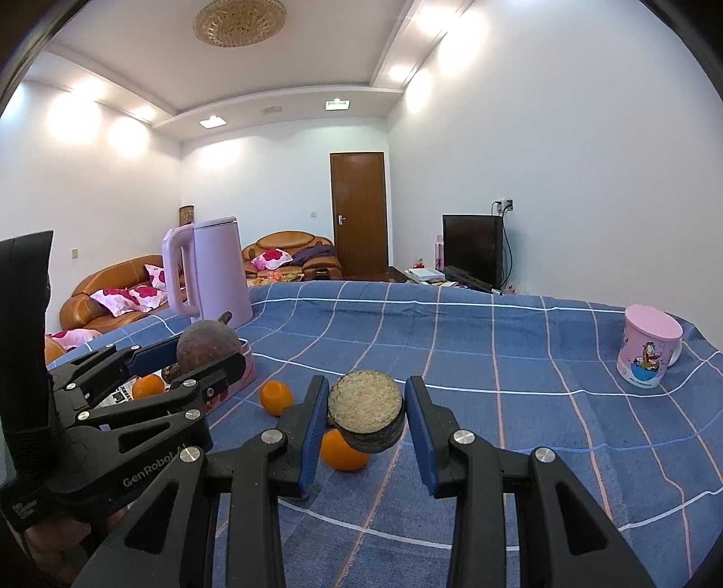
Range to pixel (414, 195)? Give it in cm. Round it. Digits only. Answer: 320
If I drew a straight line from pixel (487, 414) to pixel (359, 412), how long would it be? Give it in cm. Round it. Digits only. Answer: 19
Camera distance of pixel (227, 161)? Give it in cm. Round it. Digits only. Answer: 366
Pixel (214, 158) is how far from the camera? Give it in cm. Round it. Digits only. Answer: 360
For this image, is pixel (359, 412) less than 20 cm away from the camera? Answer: yes
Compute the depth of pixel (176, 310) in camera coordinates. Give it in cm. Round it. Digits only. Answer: 41
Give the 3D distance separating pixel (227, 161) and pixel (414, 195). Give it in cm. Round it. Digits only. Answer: 307
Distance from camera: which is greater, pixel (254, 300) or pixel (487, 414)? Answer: pixel (254, 300)
